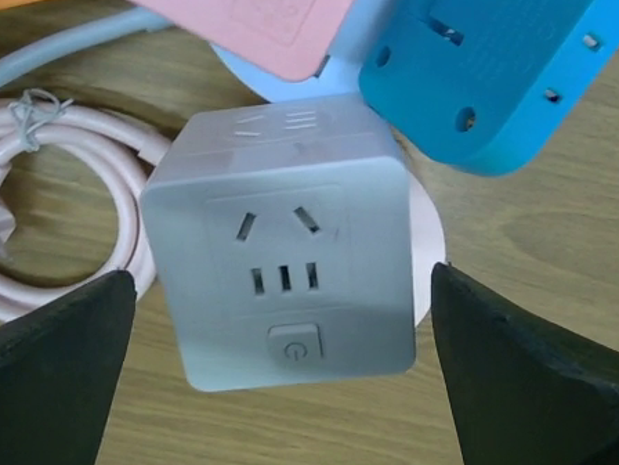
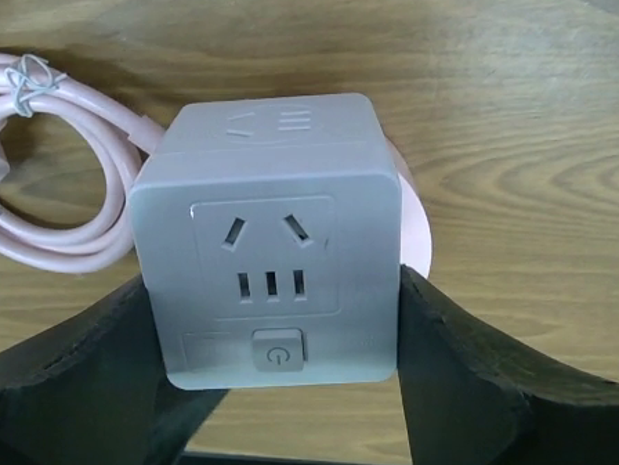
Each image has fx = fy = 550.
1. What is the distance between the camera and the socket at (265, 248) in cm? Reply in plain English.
About 11.8 centimetres from the camera.
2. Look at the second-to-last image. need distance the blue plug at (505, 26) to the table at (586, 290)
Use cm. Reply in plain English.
About 16.3 centimetres apart.
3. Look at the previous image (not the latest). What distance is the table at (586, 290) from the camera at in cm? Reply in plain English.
Looks like 24.3 centimetres.
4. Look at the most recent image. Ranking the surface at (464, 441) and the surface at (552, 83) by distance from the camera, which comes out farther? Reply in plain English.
The surface at (552, 83) is the more distant one.
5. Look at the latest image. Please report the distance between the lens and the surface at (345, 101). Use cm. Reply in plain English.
The surface at (345, 101) sits about 15.4 centimetres away.
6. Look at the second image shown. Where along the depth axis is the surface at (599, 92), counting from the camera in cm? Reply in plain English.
About 17.8 centimetres.
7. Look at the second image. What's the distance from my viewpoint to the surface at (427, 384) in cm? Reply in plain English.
Roughly 11.0 centimetres.
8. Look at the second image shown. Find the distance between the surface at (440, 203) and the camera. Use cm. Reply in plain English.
About 21.1 centimetres from the camera.
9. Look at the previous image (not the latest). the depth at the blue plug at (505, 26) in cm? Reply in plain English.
About 12.0 centimetres from the camera.
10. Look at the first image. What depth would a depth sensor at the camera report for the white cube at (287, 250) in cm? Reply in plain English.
Close to 12.6 centimetres.
